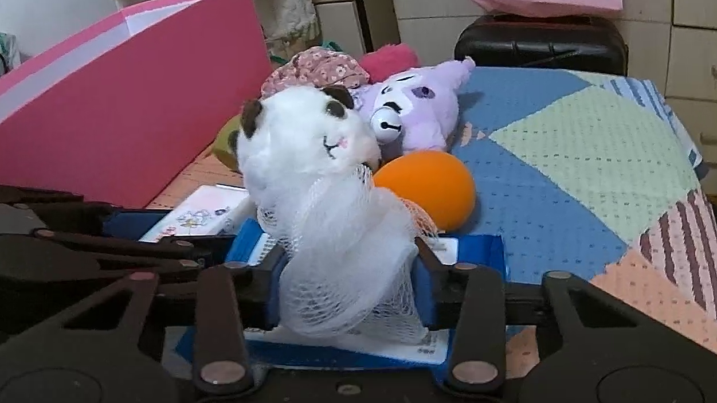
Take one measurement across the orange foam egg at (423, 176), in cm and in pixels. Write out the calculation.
True size ≈ 4.3 cm
Edge pixels: (397, 157), (473, 212)
Size in the image = √((473 − 397)² + (212 − 157)²) = 94 px
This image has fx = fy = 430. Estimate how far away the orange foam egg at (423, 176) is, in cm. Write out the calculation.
Distance from the camera = focal length × true size / size in the image = 430 × 4.3 / 94 = 19.7 cm
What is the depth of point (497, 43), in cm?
78.4
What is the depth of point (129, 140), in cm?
26.5
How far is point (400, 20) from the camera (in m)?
1.064
